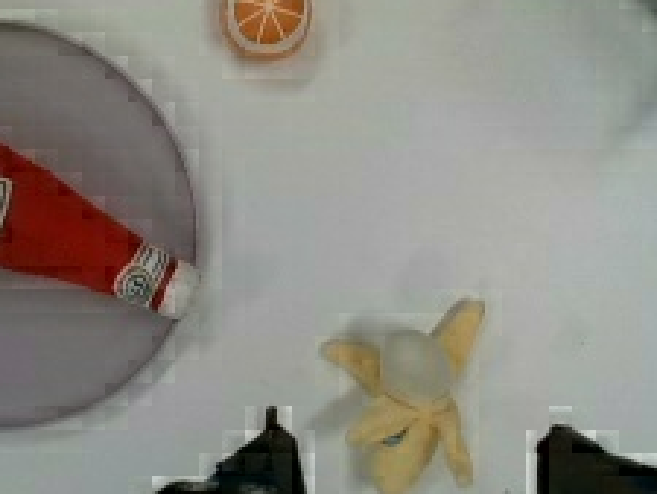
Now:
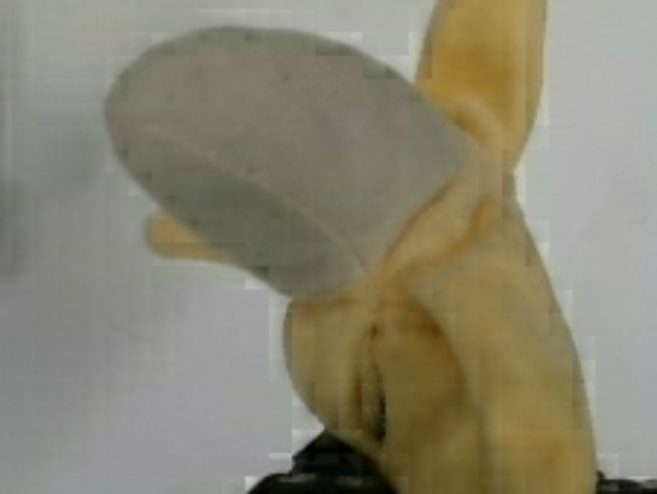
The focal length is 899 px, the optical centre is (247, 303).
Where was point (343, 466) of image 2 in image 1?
on the gripper
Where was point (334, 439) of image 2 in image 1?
on the gripper
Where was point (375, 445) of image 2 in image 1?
on the gripper
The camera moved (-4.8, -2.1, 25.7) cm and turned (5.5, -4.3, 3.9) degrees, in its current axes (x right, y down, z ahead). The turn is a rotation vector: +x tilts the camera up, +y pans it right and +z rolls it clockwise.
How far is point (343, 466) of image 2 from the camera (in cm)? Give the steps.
Same point in image 1: it moves with the camera, so can't triangulate
Estimated depth ≈ 14.4 cm
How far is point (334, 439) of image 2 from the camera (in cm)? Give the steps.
Same point in image 1: it moves with the camera, so can't triangulate
Estimated depth ≈ 15.3 cm
